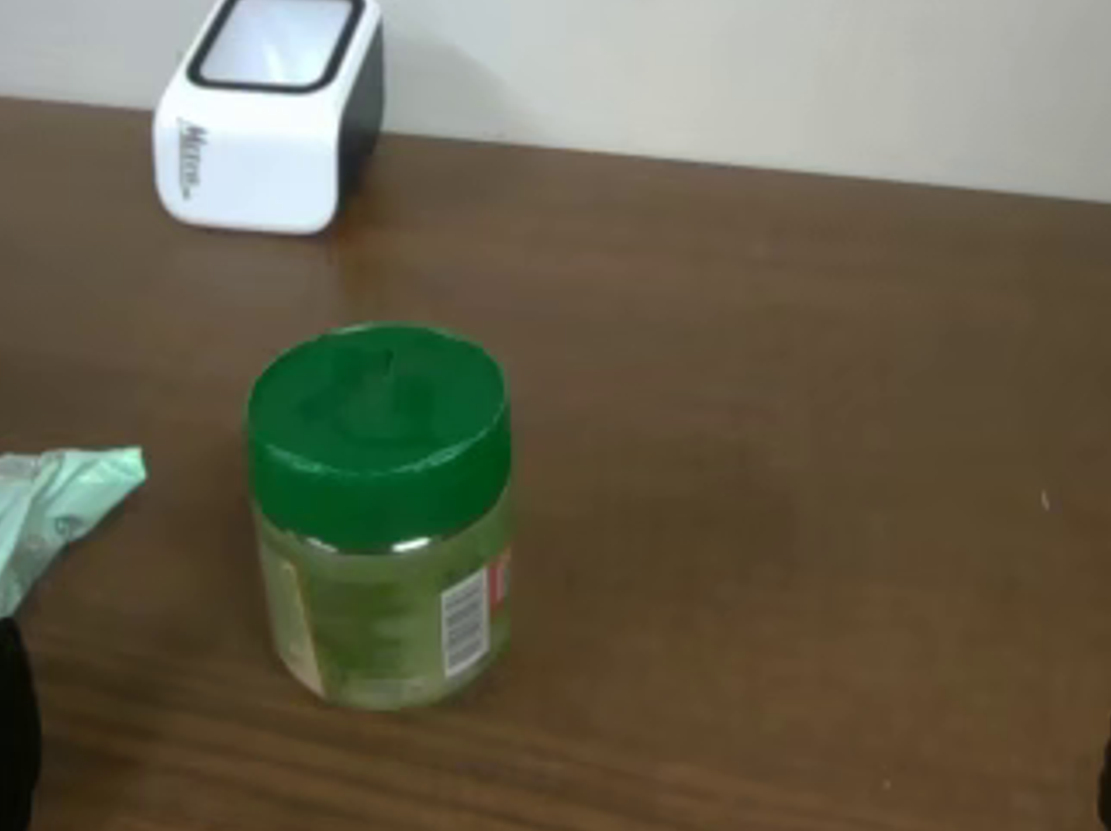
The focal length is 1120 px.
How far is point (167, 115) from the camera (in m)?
0.526
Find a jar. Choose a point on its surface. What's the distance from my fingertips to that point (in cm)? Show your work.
Where the fingertips would meet: at (553, 687), depth ~ 9.5 cm
Jar: at (377, 418), depth ~ 27.5 cm
Forward = object depth - fingertip depth = 27.5 - 9.5 = 18.0 cm
Right of the fingertips ~ -4.4 cm
Down from the fingertips ~ 0.0 cm
Total distance = sqrt(forward**2 + right**2 + down**2) = sqrt(18.0**2 + (-4.4)**2 + 0.0**2) = 18.5 cm
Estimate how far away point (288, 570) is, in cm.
27.6
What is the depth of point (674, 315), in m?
0.485
